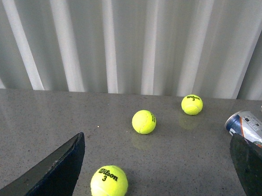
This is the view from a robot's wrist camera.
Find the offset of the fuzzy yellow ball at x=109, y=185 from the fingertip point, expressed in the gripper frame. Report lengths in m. 0.060 left, 0.203 down, 0.113 forward
